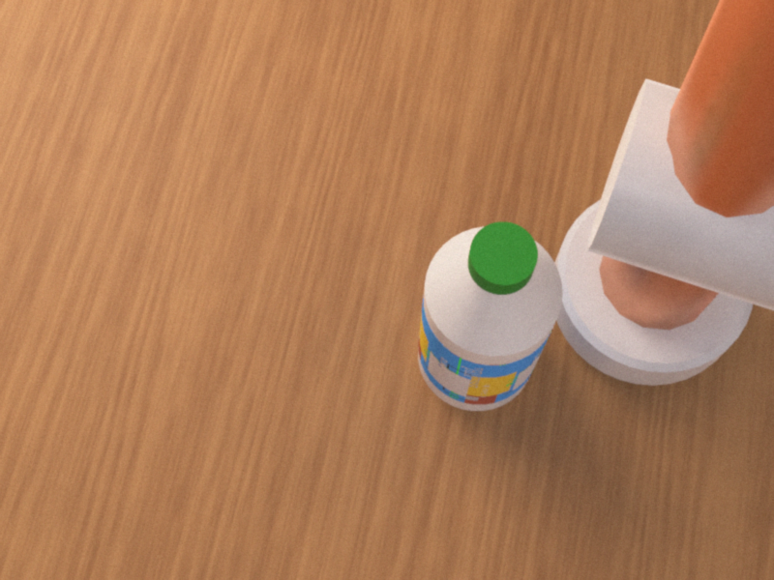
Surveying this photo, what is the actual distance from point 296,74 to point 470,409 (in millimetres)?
239

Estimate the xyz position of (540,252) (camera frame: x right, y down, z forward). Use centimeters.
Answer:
(7.3, -1.8, 53.2)

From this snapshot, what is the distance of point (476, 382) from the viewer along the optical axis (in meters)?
0.571

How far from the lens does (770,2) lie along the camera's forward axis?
39.0cm

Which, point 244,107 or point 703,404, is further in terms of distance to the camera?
point 244,107

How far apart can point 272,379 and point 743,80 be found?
319 mm

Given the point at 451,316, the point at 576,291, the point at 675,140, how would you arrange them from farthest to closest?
the point at 576,291 > the point at 451,316 > the point at 675,140

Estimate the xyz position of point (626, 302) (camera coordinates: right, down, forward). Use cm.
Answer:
(12.7, 0.6, 59.3)

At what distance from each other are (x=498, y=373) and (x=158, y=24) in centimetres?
33.1

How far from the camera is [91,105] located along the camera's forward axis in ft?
2.272

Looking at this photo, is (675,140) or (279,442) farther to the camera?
(279,442)

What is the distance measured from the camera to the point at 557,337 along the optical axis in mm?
643

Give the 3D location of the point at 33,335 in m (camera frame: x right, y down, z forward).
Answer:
(-0.203, 0.026, 0.642)

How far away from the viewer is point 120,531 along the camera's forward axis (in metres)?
0.605

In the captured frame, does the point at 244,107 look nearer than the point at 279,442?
No

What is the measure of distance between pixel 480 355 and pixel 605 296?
0.392ft

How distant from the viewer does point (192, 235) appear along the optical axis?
26.13 inches

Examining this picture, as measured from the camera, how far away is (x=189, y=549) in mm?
602

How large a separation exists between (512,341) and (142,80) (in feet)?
1.039

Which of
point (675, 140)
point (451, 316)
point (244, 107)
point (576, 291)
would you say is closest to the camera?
point (675, 140)

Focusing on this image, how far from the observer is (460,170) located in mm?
679

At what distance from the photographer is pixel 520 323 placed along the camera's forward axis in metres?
0.516

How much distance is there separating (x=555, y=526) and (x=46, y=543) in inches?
10.83
